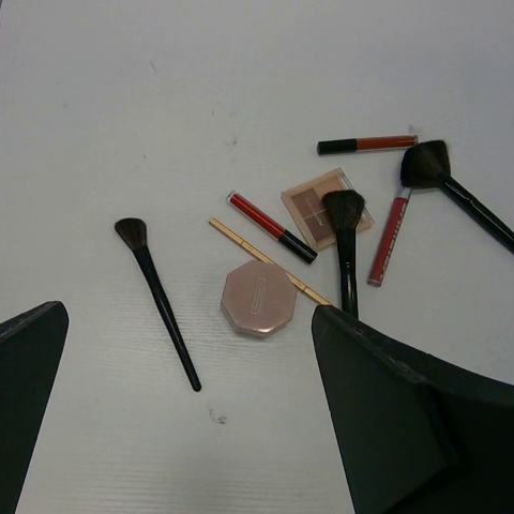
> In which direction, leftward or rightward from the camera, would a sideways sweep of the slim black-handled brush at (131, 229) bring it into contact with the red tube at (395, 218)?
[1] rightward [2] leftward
1
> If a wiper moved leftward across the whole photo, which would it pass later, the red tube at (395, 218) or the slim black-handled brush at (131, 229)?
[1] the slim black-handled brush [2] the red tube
1
